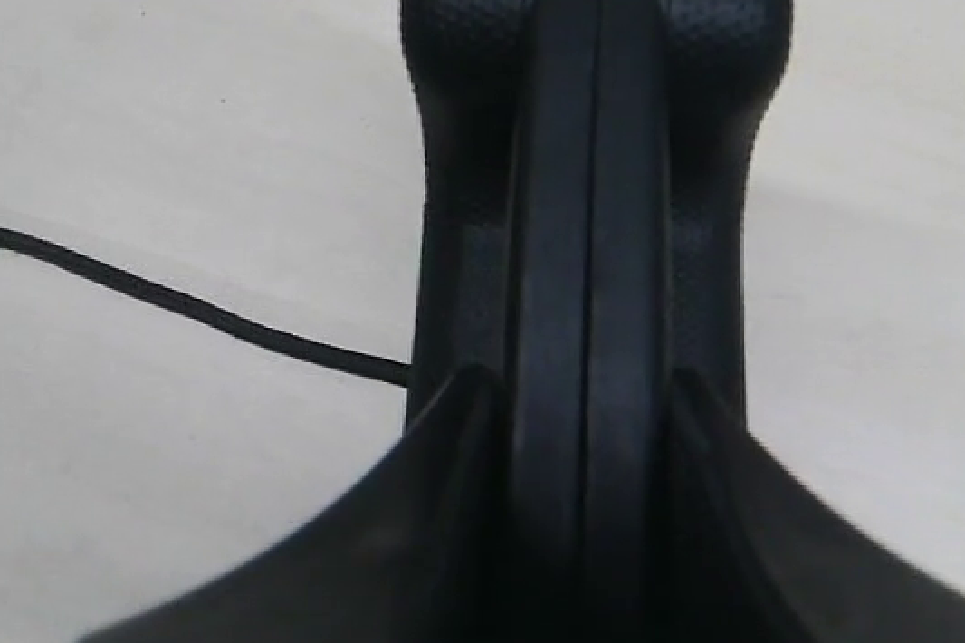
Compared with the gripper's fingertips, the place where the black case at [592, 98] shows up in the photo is higher.
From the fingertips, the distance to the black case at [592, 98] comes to 5.1 centimeters.
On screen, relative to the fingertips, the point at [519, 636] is lower.
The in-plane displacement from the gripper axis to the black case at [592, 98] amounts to 0.4 centimeters right and 4.8 centimeters up.
